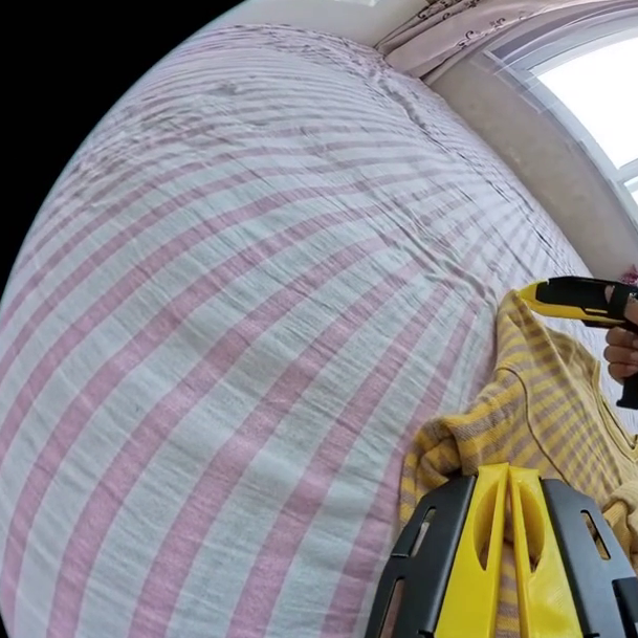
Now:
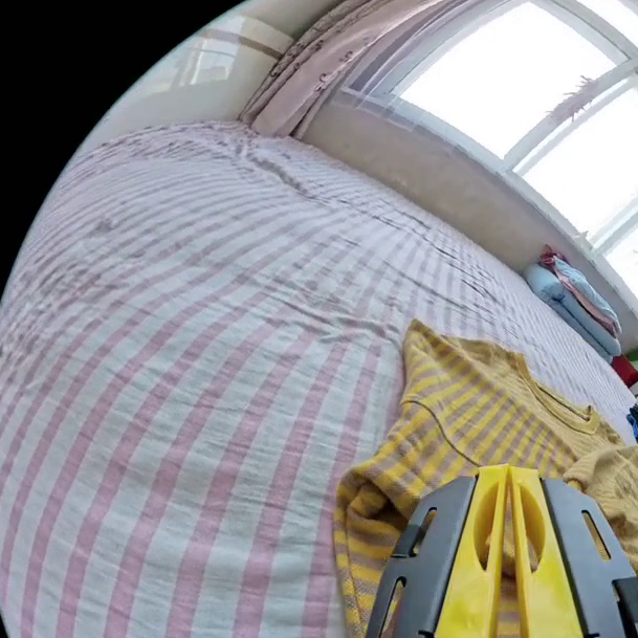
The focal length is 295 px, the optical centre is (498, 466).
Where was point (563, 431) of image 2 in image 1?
[614, 450]
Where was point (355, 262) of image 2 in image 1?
[467, 216]
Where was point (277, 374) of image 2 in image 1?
[381, 290]
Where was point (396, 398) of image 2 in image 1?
[486, 361]
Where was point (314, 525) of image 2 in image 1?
[384, 463]
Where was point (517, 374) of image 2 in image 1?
[588, 380]
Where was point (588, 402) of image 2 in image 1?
[635, 431]
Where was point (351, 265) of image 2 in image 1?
[463, 217]
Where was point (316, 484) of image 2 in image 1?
[397, 420]
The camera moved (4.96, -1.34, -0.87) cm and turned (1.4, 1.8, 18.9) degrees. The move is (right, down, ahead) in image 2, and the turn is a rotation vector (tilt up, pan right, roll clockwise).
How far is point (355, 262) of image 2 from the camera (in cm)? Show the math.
Match in image 1: (467, 216)
Lens distortion: too large to triangulate
Depth ≈ 37.4 cm
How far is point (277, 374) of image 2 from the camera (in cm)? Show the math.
Match in image 1: (381, 290)
Lens distortion: too large to triangulate
Depth ≈ 18.6 cm
